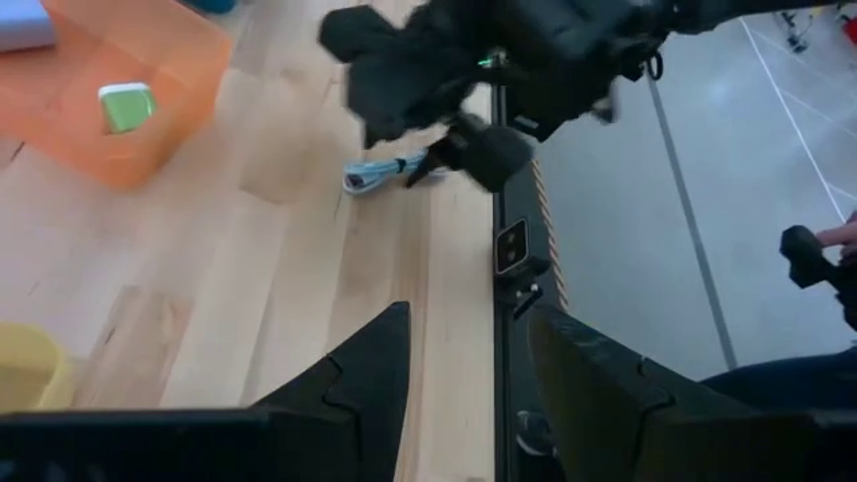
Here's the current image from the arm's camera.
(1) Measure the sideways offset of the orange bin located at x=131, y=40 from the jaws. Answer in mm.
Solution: 255 millimeters left, more or less.
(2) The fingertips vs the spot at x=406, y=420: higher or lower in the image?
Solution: In the image, the fingertips appear higher than the spot at x=406, y=420.
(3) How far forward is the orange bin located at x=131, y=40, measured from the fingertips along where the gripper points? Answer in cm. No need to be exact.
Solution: About 29 centimeters along the axis.
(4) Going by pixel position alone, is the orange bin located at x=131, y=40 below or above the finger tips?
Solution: The orange bin located at x=131, y=40 appears above the finger tips in the image.
